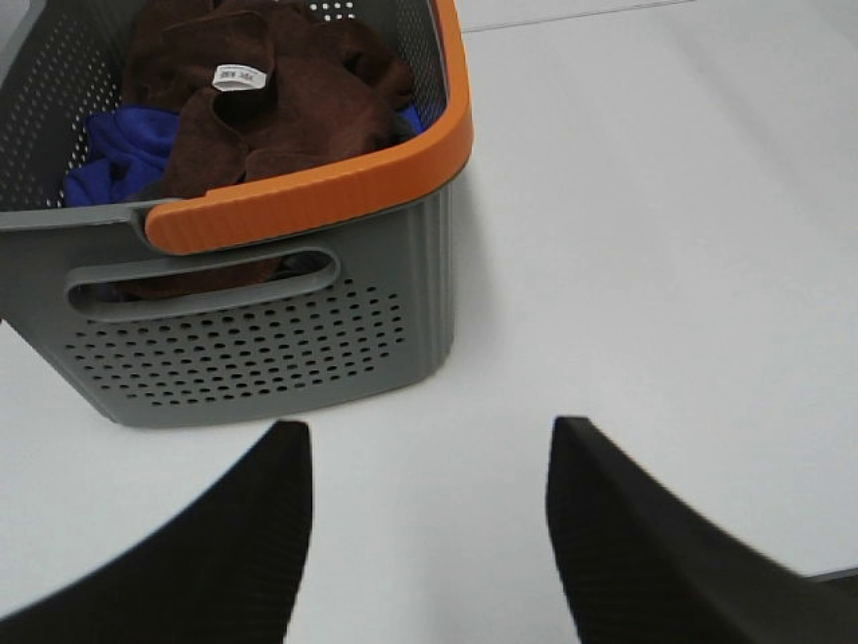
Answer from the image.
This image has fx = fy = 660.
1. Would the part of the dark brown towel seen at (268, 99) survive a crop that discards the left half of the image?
No.
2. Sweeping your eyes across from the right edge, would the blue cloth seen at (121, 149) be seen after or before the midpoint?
After.
